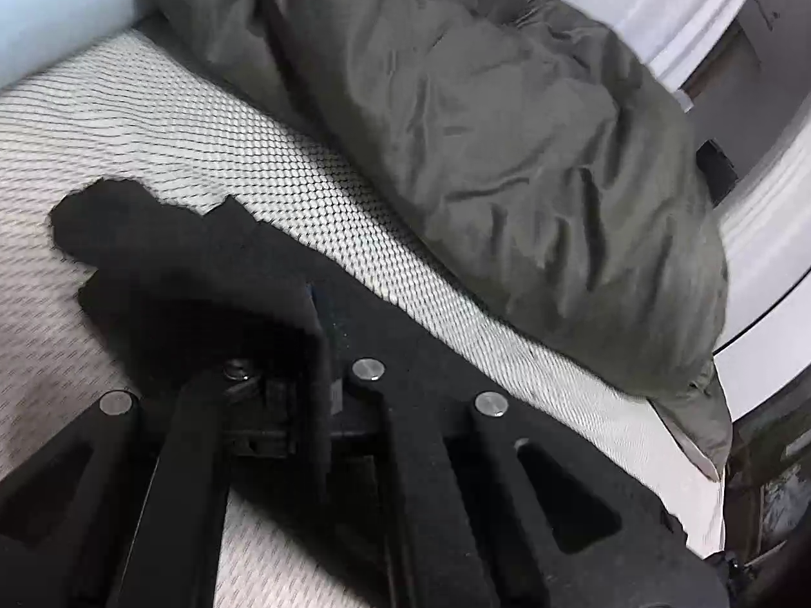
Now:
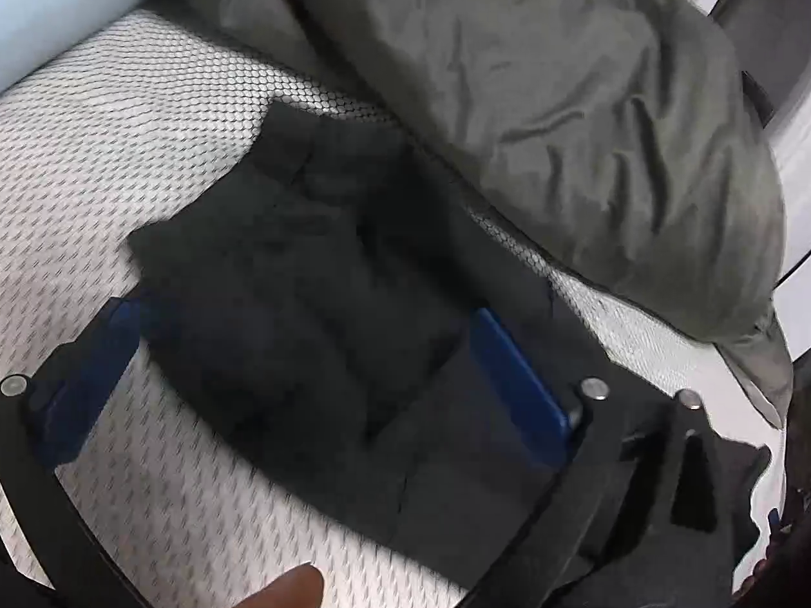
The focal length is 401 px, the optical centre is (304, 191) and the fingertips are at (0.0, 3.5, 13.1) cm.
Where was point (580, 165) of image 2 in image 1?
[522, 225]
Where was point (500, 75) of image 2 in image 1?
[455, 139]
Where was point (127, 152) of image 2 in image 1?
[108, 169]
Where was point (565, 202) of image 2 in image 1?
[503, 258]
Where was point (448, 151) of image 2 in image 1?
[398, 201]
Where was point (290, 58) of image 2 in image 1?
[265, 99]
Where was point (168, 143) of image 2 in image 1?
[146, 165]
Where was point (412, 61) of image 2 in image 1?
[375, 118]
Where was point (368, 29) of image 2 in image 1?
[339, 86]
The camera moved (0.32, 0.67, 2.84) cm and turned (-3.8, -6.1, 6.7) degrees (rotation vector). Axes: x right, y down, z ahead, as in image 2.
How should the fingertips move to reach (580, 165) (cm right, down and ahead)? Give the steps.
Match in image 1: (522, 225)
Lens distortion: too large to triangulate
Depth ≈ 26.3 cm
Right of the camera ≈ 21.9 cm
Down from the camera ≈ -2.0 cm
From the fingertips = (right, down, depth) - fingertips = (21.9, -2.0, 26.3) - (0.0, 3.5, 13.1) = (21.9, -5.5, 13.2) cm
Would closing now pinch that exact spot? no
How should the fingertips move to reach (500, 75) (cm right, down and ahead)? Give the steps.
Match in image 1: (455, 139)
Lens distortion: too large to triangulate
Depth ≈ 26.4 cm
Right of the camera ≈ 14.6 cm
Down from the camera ≈ -8.6 cm
From the fingertips = (right, down, depth) - fingertips = (14.6, -8.6, 26.4) - (0.0, 3.5, 13.1) = (14.6, -12.1, 13.3) cm
Would closing now pinch that exact spot? no
